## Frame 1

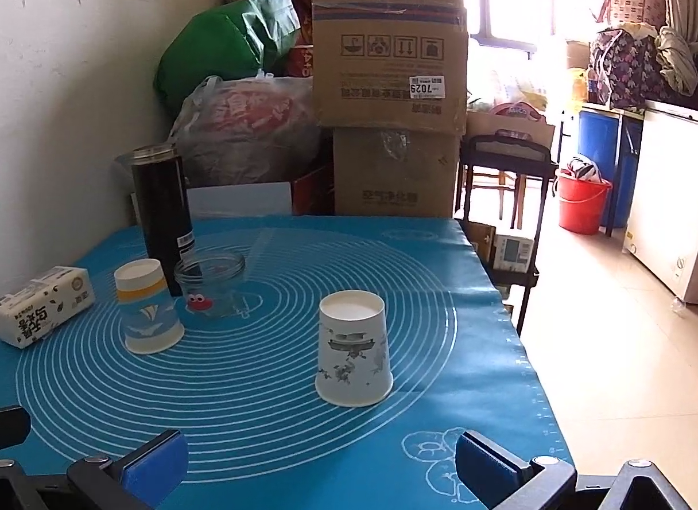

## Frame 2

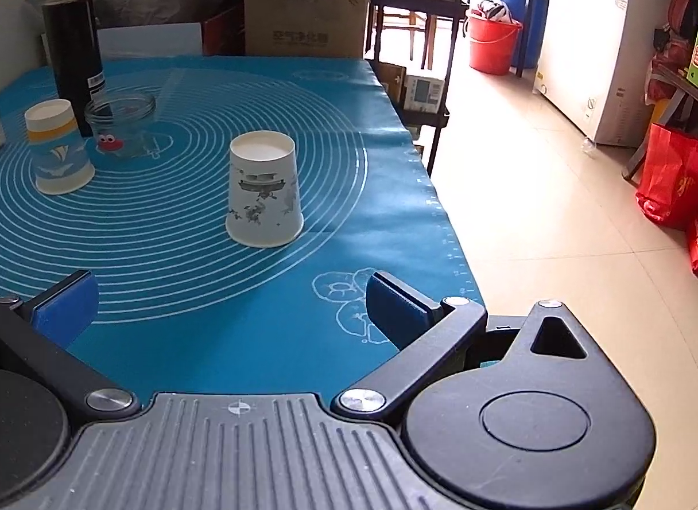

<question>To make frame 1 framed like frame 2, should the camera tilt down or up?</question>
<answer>down</answer>
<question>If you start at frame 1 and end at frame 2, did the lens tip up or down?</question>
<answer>down</answer>
